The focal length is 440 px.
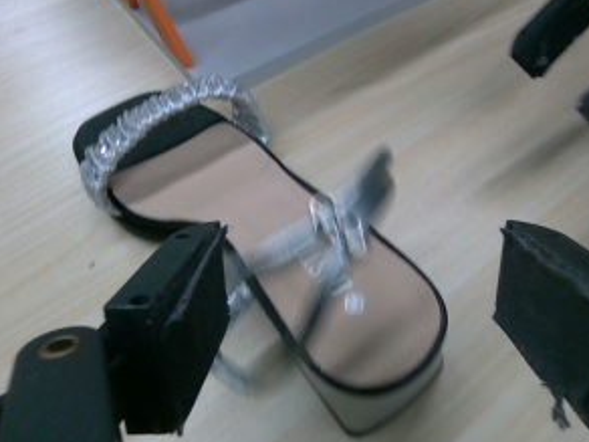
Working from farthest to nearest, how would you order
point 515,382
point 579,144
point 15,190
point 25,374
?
1. point 15,190
2. point 579,144
3. point 515,382
4. point 25,374

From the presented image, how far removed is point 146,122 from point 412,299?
0.172 meters

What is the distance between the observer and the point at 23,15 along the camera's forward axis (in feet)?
1.295

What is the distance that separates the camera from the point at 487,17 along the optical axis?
0.328 m

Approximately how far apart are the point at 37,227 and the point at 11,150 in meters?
0.074

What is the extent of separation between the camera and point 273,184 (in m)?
0.233

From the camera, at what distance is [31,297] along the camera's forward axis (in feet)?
0.731

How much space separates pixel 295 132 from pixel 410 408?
0.171 metres

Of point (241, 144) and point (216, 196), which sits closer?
point (216, 196)

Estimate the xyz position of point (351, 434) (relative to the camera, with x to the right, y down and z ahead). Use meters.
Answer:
(0.023, 0.083, 0.169)

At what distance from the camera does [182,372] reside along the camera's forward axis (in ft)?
0.249

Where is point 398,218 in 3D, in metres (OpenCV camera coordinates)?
(0.055, -0.001, 0.226)

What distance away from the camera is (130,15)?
0.377 meters

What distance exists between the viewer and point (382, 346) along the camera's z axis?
0.505 ft

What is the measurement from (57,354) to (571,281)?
83 mm

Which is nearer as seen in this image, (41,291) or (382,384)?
(382,384)

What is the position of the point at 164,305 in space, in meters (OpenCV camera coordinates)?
(-0.021, 0.014, 0.073)

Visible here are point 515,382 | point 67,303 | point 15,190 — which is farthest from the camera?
point 15,190

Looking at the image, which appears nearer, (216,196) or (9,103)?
(216,196)

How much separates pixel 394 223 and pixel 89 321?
155 millimetres

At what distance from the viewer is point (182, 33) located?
33.7cm

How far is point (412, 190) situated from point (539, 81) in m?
0.133

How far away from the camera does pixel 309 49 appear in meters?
0.316
